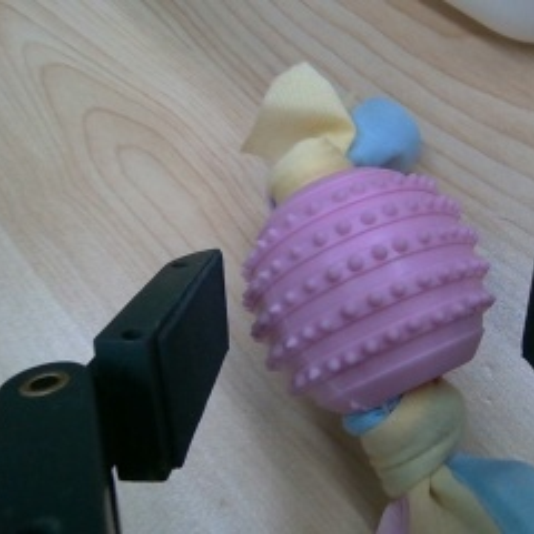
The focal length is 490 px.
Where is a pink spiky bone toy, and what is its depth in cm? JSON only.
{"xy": [368, 299], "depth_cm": 9.4}
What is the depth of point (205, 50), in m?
0.18
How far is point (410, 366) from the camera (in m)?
0.10
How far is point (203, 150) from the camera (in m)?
0.17
